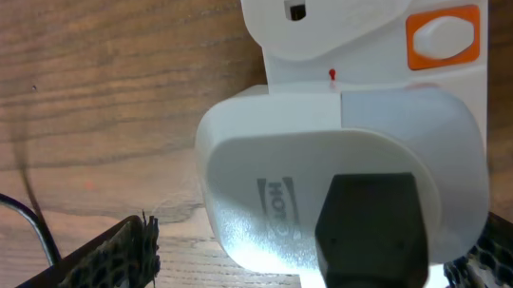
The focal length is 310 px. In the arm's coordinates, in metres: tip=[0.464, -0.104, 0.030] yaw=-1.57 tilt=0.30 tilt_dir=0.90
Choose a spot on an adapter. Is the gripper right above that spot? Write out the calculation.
Adapter: pixel (338, 178)
Going straight down, the gripper lands at: (277, 232)
Offset right in the image ≈ 0.018 m
Offset up in the image ≈ 0.029 m
Image right, in the arm's axes = (cos(yaw), sin(yaw)) = (cos(-1.57), sin(-1.57)) = (0.001, -1.000)
Image up, in the arm's axes = (-sin(yaw), cos(yaw)) = (1.000, 0.001)
Move = offset right × image right + offset up × image up = 0.018 × (0.001, -1.000) + 0.029 × (1.000, 0.001) = (0.029, -0.018) m
New position = tip + move = (0.464, -0.104) + (0.029, -0.018) = (0.493, -0.122) m
Distance to move = √(0.029² + (-0.018)²) = 0.034 m
Lined up (within 0.02 m)? 0.034 ≥ 0.02, so no
